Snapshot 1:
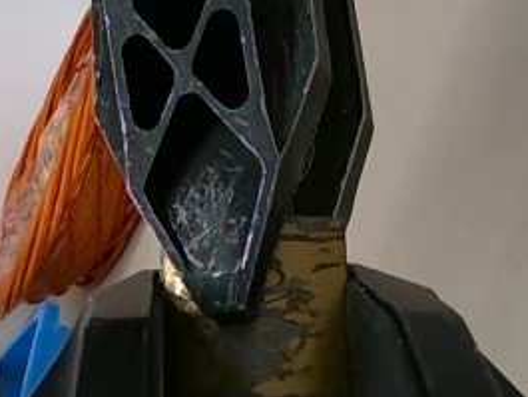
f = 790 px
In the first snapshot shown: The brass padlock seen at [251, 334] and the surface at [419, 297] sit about 1.8 centimetres from each other.
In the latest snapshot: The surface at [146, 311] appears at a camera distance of 7.9 centimetres.
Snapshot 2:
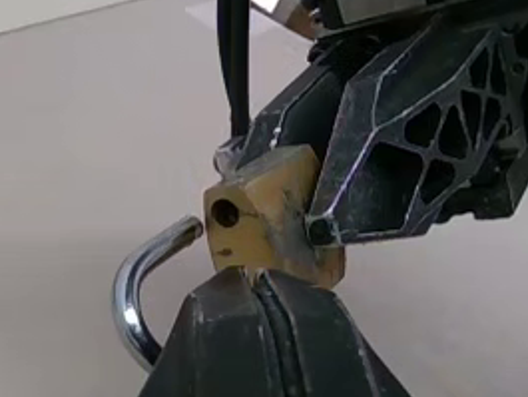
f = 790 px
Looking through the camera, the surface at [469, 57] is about 14.9 centimetres away.
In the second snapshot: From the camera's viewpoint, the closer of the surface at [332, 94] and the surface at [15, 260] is the surface at [332, 94].
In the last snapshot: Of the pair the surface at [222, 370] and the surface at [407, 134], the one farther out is the surface at [407, 134].
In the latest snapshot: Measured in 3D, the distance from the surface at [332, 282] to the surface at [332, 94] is 5.3 centimetres.
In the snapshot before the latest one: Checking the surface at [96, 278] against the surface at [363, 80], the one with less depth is the surface at [363, 80].
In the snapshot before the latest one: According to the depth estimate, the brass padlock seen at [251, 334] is 8.6 centimetres from the camera.
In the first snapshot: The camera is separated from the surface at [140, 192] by 8.7 centimetres.
